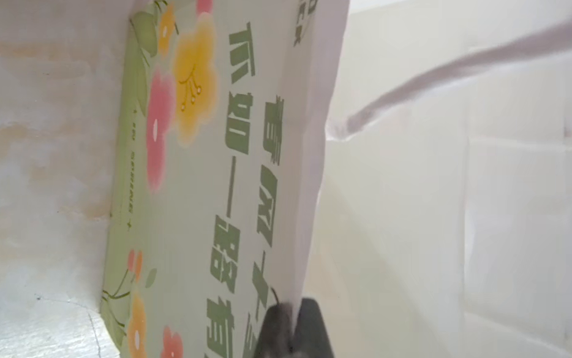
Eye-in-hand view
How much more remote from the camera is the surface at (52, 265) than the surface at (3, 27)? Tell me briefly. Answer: by 0.044 m
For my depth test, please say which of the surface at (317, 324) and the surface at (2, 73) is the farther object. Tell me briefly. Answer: It would be the surface at (2, 73).
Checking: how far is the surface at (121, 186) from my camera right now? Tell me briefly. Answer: The depth is 0.289 m.
